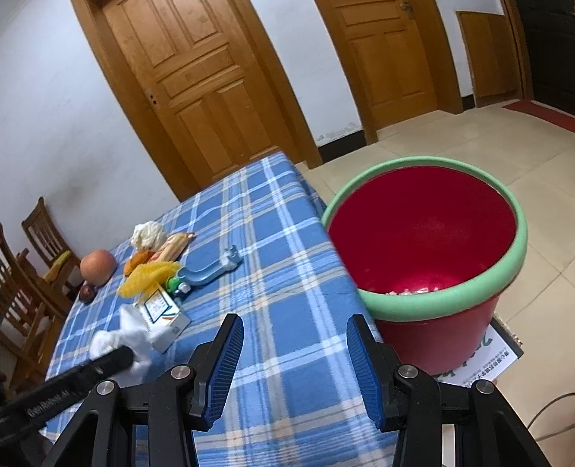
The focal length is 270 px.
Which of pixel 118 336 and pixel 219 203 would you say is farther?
pixel 219 203

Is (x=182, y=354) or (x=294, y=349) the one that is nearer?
(x=294, y=349)

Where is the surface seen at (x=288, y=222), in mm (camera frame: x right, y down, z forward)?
(1, -12, 306)

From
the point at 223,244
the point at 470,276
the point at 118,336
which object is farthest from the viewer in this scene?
the point at 470,276

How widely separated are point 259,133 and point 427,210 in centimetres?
162.4

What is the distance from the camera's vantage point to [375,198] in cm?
36.3

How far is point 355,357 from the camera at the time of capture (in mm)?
97

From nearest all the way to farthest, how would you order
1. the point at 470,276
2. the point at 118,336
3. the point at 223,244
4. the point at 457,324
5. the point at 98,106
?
the point at 118,336 → the point at 457,324 → the point at 223,244 → the point at 470,276 → the point at 98,106

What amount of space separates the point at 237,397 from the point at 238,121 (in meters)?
1.814

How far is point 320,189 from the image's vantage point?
4.996 ft

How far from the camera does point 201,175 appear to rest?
1.872 m

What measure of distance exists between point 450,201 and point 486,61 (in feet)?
7.682

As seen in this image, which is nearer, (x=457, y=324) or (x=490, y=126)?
(x=457, y=324)

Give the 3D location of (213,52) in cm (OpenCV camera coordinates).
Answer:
(-49.2, -120.1, 141.6)

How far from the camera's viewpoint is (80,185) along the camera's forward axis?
56.38 inches

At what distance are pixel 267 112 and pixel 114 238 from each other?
1.441 meters

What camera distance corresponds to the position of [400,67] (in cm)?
165.2

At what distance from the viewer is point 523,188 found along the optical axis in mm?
860

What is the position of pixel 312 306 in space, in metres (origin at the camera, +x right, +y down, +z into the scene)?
(0.019, 0.057, 0.204)

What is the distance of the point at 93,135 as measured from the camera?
4.266 ft

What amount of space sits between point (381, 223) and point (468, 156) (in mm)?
1283

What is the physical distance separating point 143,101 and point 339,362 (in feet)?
6.235

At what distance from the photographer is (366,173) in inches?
13.77
